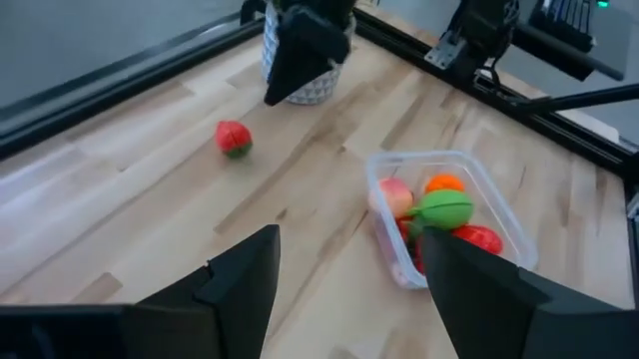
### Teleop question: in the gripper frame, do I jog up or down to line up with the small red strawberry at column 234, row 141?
down

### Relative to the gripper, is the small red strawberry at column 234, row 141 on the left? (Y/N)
Y

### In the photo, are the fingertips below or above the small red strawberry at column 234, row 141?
below

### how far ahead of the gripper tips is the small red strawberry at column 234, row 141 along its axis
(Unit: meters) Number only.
0.299

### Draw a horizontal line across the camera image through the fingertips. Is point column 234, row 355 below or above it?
below

